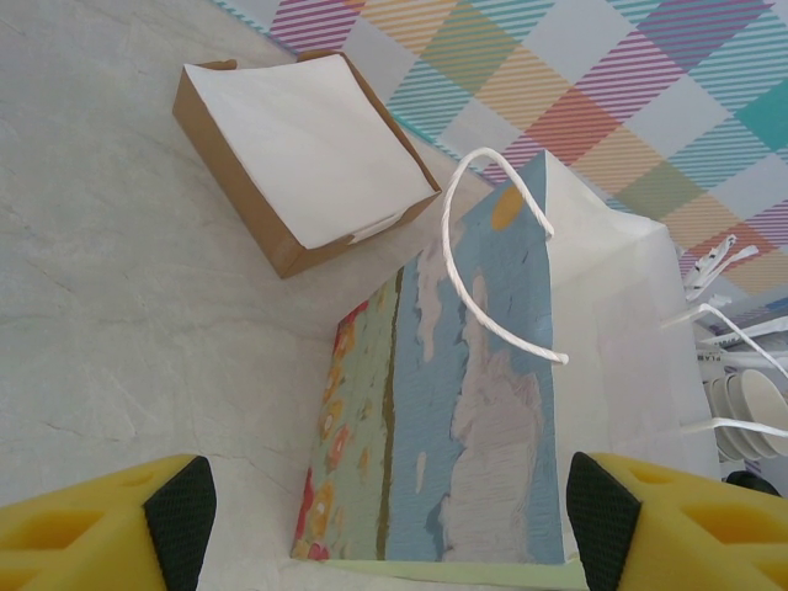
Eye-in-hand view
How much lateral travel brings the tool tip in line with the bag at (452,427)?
right: 0.032 m
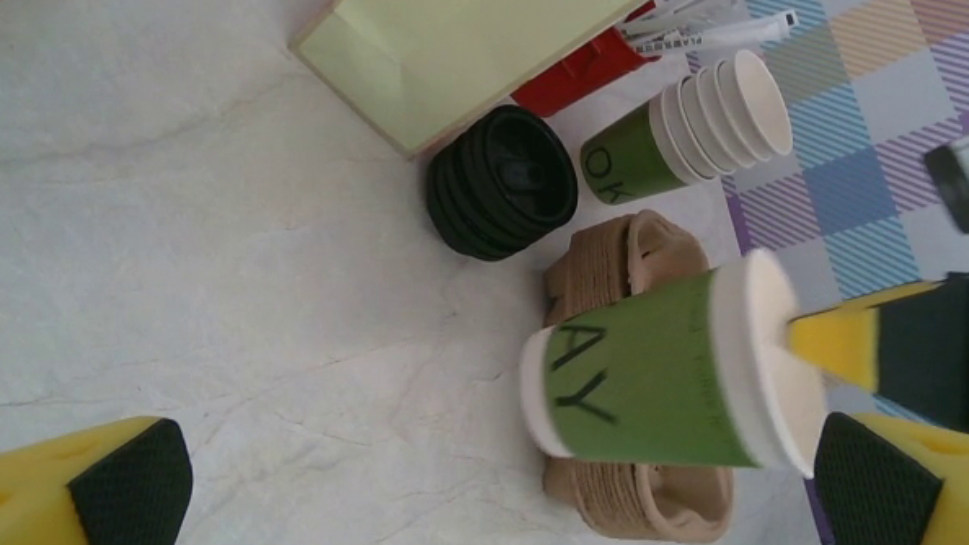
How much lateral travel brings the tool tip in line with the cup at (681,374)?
right: 0.071 m
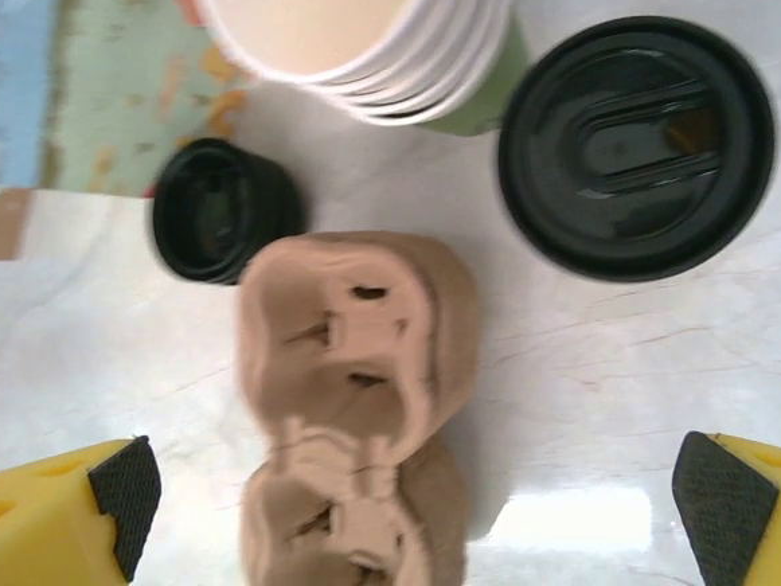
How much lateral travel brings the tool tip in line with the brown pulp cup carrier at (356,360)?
left: 0.029 m
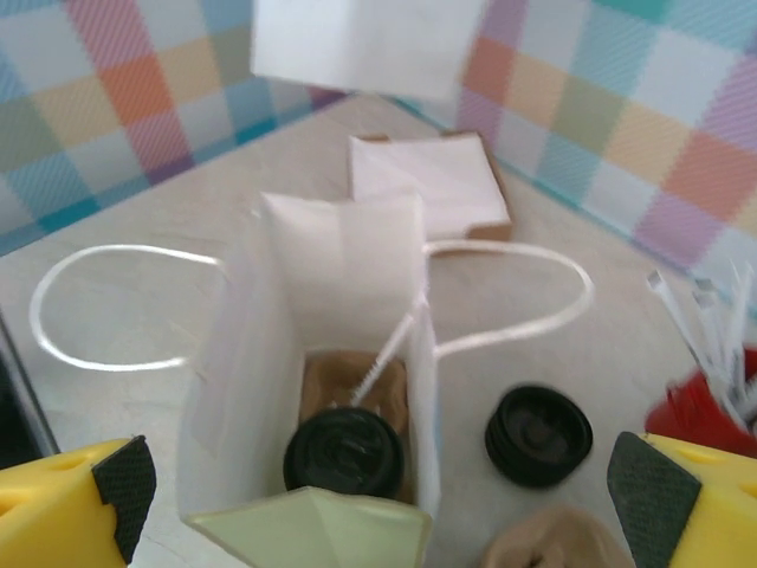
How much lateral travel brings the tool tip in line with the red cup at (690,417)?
right: 0.280 m
